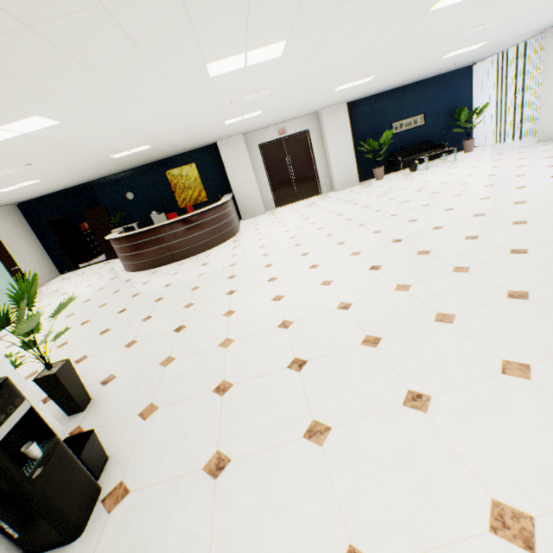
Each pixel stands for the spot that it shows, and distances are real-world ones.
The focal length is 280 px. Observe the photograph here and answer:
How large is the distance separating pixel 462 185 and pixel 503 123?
83323mm

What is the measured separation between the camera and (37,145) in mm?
4254

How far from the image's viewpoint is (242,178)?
10.7 m

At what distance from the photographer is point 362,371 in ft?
7.79

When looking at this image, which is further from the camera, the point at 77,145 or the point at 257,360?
the point at 77,145

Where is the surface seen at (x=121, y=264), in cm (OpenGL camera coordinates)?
(-551, 41, -983)

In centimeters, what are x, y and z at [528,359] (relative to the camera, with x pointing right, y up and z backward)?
(185, -61, -204)

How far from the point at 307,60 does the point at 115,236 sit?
670 centimetres

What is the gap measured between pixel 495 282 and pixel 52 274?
13948 mm

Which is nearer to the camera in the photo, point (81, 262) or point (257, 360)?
point (257, 360)

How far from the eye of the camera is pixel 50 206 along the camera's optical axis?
10594mm

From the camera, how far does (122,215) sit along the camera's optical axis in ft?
36.1

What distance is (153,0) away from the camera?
1.89 m

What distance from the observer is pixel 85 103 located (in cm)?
324

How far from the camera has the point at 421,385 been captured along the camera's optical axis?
6.84 ft

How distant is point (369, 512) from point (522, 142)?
13.2m

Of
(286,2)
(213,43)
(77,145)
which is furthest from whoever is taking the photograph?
(77,145)

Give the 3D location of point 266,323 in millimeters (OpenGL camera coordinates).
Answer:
(-126, -598, -3512)

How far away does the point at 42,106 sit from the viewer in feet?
9.79

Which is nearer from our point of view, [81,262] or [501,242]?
[501,242]

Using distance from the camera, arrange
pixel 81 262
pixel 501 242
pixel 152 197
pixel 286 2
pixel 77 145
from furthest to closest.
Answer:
pixel 81 262 > pixel 152 197 > pixel 77 145 > pixel 501 242 > pixel 286 2

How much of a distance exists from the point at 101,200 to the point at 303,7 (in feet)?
35.3

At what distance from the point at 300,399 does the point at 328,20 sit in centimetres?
390
